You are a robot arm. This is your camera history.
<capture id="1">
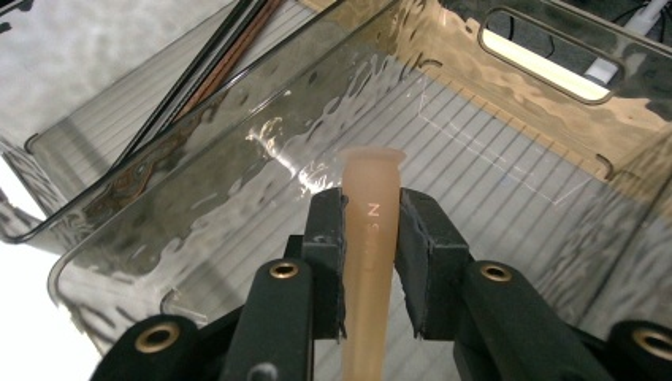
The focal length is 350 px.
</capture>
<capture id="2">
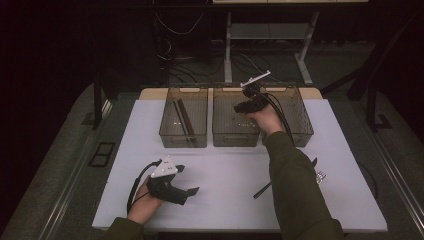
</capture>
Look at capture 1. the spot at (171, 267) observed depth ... 19.1 cm.
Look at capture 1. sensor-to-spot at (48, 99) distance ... 24.8 cm.
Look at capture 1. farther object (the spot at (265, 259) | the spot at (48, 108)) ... The spot at (48, 108).
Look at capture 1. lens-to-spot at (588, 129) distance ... 21.0 cm.
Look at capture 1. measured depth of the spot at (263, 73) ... 17.9 cm.
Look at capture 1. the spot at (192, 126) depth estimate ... 16.2 cm.
